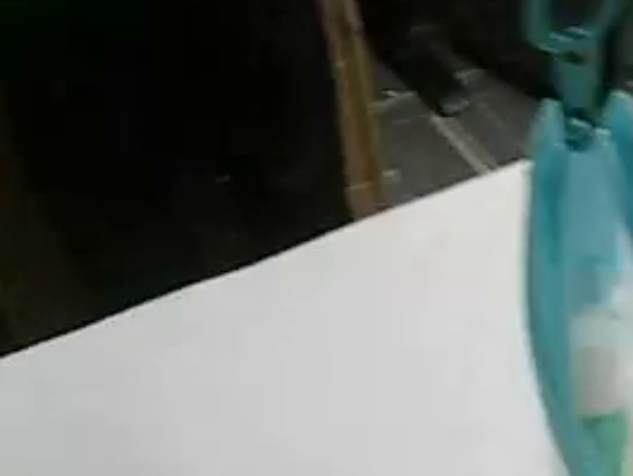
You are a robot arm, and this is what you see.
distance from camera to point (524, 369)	0.5 m
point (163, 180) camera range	1.4 m
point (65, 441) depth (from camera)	0.5 m
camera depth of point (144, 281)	1.5 m
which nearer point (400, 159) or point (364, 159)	point (364, 159)
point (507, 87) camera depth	2.3 m
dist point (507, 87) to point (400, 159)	0.3 m
